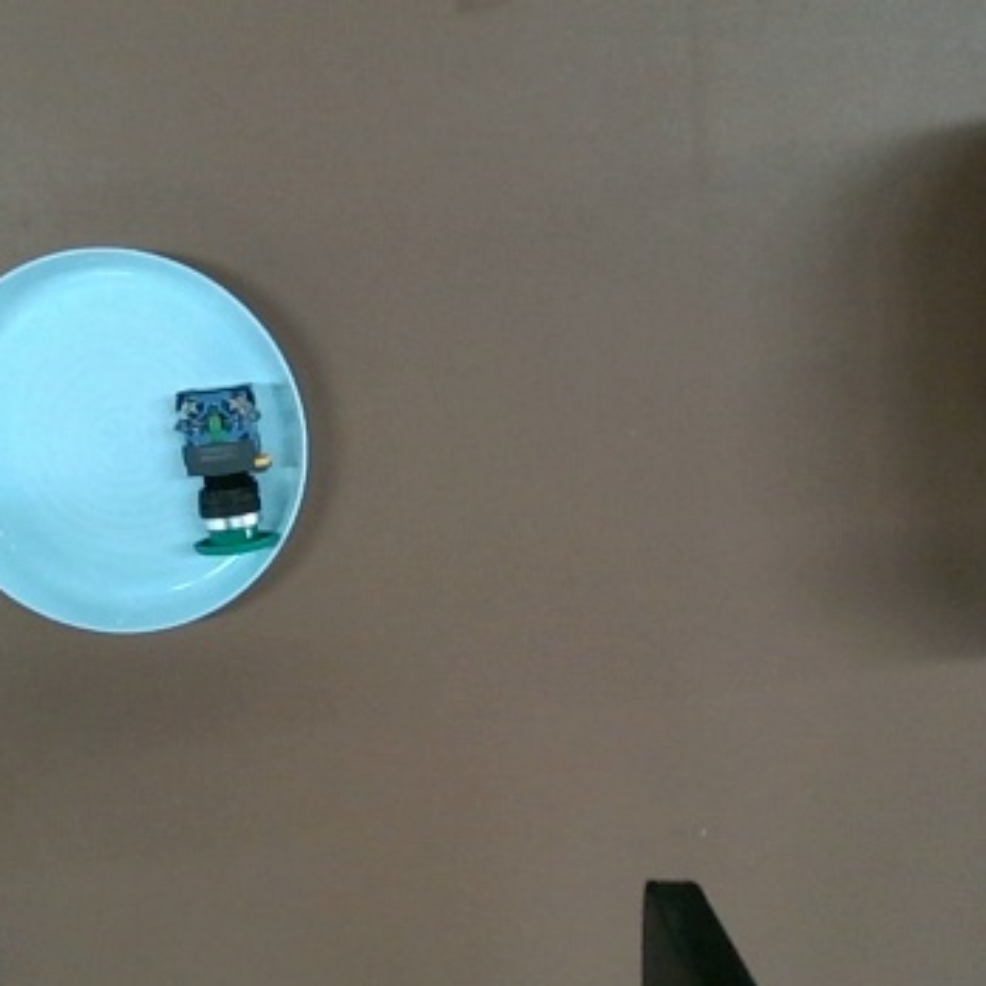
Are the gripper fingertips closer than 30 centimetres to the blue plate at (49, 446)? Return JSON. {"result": false}
